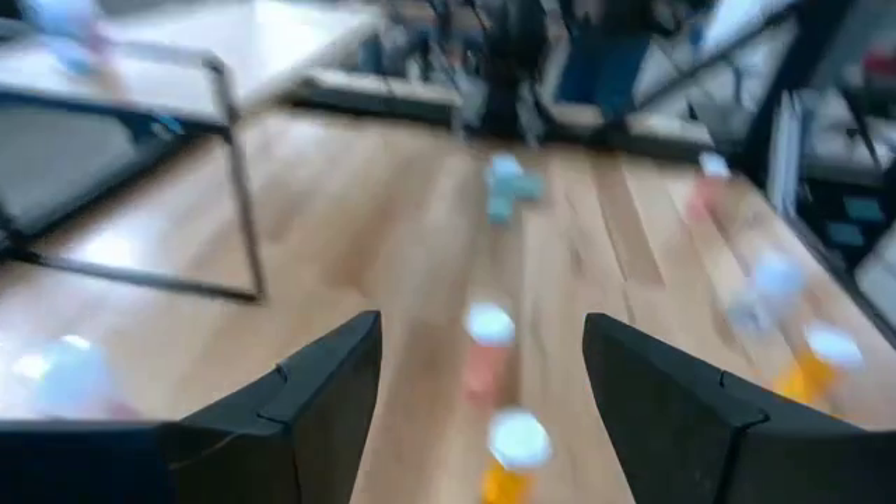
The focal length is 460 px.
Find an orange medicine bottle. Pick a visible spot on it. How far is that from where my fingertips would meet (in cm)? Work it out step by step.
Where the fingertips would meet: at (493, 335), depth ~ 11.0 cm
Orange medicine bottle: at (518, 434), depth ~ 21.4 cm
Ahead = object depth - fingertip depth = 21.4 - 11.0 = 10.4 cm
Right of the fingertips ~ 2.2 cm
Down from the fingertips ~ 6.5 cm
Distance = sqrt(ahead**2 + right**2 + down**2) = sqrt(10.4**2 + 2.2**2 + 6.5**2) = 12.5 cm
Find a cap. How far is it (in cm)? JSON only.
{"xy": [835, 349], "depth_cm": 29.6}
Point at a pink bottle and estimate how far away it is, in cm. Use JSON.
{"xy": [490, 328], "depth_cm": 26.8}
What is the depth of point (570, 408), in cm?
30.3
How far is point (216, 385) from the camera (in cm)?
28.9
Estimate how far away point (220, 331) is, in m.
0.33
